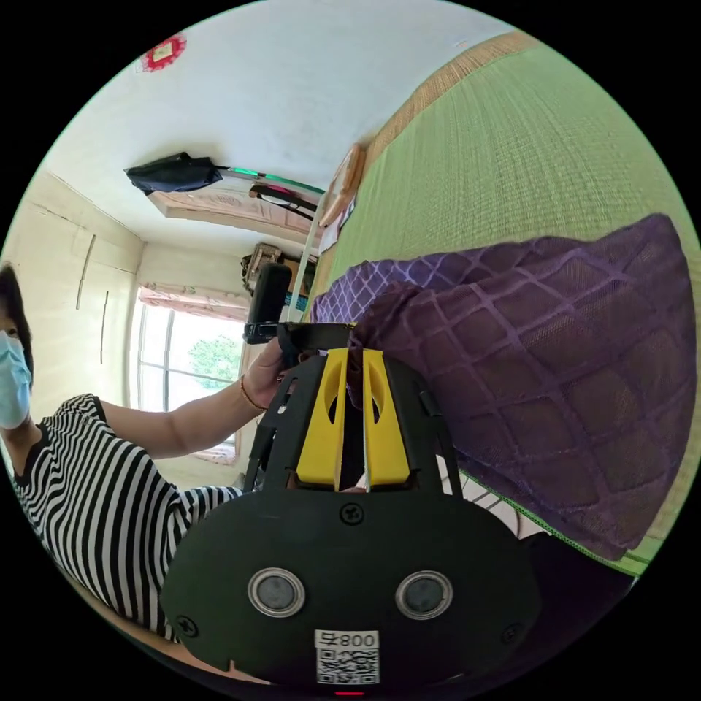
Operator: I'd like the distance from the camera to the surface at (219, 219). In m, please. Tell me briefly.
Robot: The surface at (219, 219) sits about 2.08 meters away.
Operator: does the surface at (234, 318) sit closer to the lens than the surface at (400, 458) does
(Y/N)
Robot: N
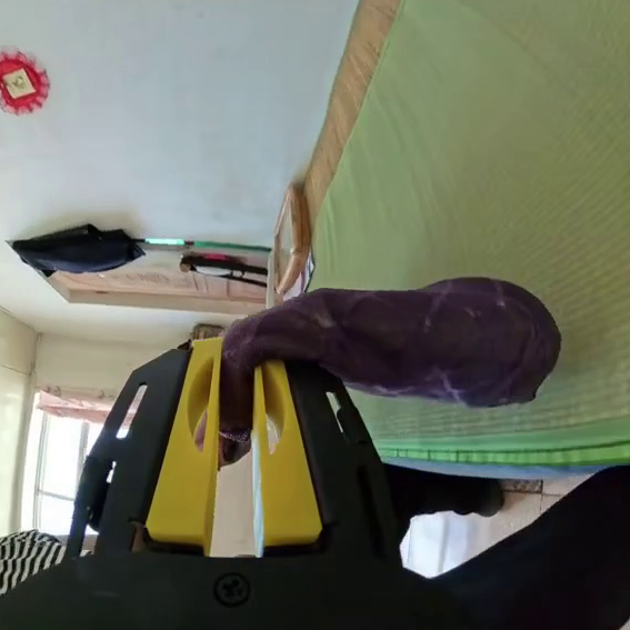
Operator: I'd like the distance from the camera to the surface at (241, 229). In m, please. Tell me briefly.
Robot: The surface at (241, 229) sits about 2.08 meters away.
Operator: does the surface at (16, 137) sit closer to the lens than the surface at (40, 238) does
(Y/N)
Robot: Y
